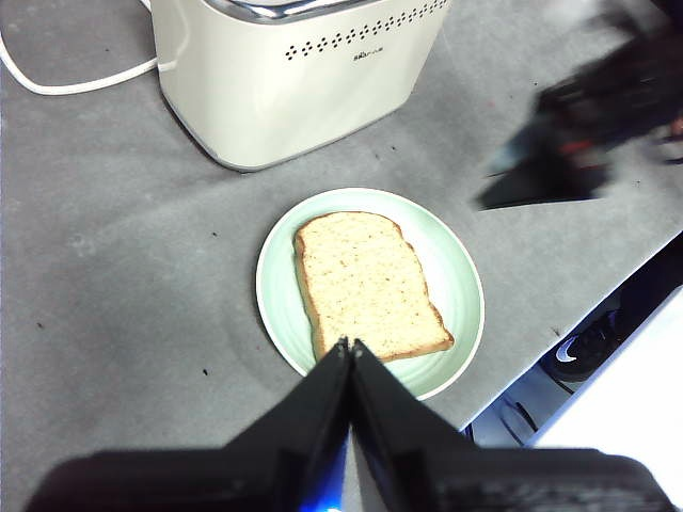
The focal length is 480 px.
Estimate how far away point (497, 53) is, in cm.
64.5
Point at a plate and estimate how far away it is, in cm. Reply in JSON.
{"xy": [451, 276], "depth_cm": 45.0}
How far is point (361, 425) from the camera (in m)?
0.101
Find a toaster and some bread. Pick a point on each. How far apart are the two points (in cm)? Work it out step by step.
Toaster: pixel (269, 80), depth ≈ 35.9 cm
Bread: pixel (359, 271), depth ≈ 43.2 cm
Difference across the image ≈ 15.9 cm
Depth difference = 43.2 − 35.9 = 7.3 cm
Straight-line distance = √(difference across the image² + depth difference²) = √(15.9² + 7.3²) = 17.5 cm
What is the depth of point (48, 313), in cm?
36.7
